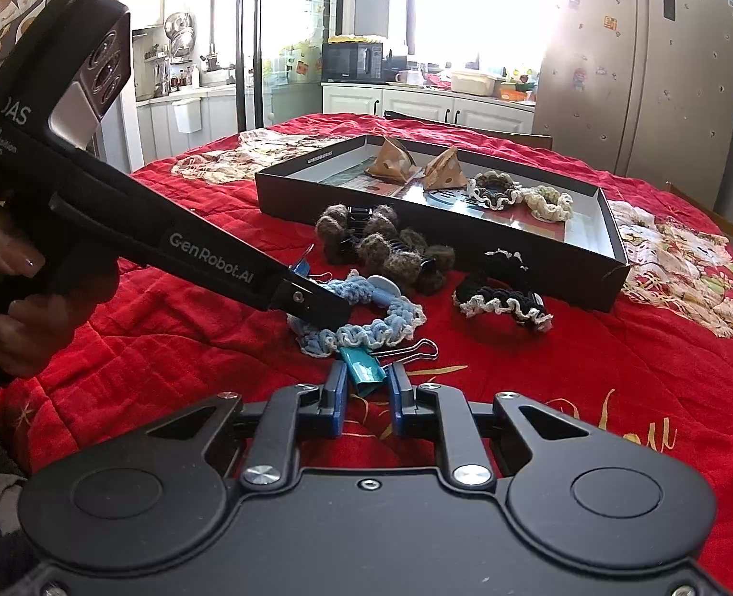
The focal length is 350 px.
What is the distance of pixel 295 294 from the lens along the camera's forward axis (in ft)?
0.448

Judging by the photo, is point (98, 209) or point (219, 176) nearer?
point (98, 209)

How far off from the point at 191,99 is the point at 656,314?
3207 mm

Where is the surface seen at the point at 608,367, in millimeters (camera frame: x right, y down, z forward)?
(142, 42, 173)

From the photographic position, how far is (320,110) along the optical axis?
219.7 cm

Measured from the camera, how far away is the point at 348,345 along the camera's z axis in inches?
6.63

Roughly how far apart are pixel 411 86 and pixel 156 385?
2.060 m

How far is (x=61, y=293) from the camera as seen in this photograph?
0.091m

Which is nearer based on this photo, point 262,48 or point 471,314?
point 471,314

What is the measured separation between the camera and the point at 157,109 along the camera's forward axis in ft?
9.021

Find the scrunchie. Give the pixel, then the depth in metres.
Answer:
[385, 328], 0.173 metres

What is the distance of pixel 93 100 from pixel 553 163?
65.3cm

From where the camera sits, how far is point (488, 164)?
39.8 cm

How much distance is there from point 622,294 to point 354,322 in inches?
8.35

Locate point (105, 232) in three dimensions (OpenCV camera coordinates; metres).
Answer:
(-0.071, -0.017, 0.077)

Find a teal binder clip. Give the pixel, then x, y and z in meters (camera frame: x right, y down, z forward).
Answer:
(366, 368), at (0.000, 0.031, 0.156)

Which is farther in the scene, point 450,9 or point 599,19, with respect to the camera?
point 450,9

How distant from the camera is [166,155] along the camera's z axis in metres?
2.992

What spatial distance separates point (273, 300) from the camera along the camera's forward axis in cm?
12.8
